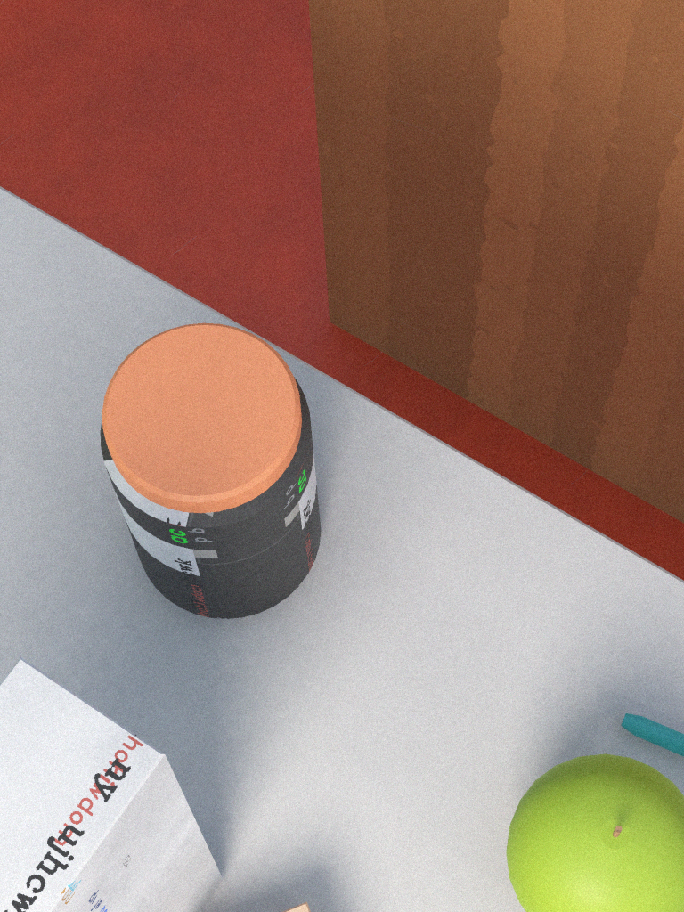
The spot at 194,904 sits 29.0 inches from the camera.
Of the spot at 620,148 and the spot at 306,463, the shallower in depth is the spot at 306,463.
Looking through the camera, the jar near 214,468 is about 27.2 inches away.
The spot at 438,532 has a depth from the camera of 32.5 inches.
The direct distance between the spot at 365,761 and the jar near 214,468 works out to 6.8 inches.
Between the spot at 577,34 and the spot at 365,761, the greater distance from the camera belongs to the spot at 577,34.
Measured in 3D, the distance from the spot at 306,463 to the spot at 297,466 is 0.4 inches.
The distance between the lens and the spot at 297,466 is 28.0 inches.
